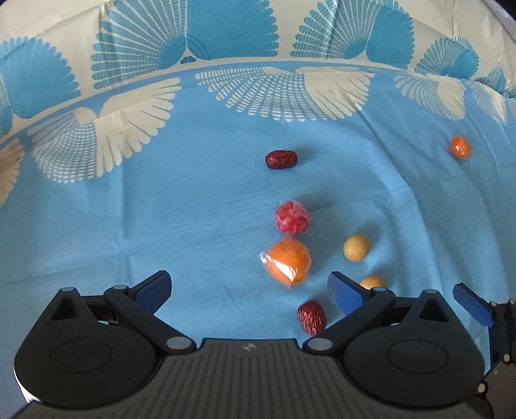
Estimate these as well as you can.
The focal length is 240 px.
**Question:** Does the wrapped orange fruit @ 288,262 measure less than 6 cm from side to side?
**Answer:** yes

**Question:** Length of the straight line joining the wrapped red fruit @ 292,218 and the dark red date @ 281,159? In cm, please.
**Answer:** 6.7 cm

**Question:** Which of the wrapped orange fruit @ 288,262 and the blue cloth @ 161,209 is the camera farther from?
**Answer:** the blue cloth

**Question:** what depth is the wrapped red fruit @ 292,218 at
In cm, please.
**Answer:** 20.5 cm

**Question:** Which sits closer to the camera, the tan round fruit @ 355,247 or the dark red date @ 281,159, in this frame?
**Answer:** the tan round fruit

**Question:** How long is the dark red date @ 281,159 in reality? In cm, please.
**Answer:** 3.4 cm

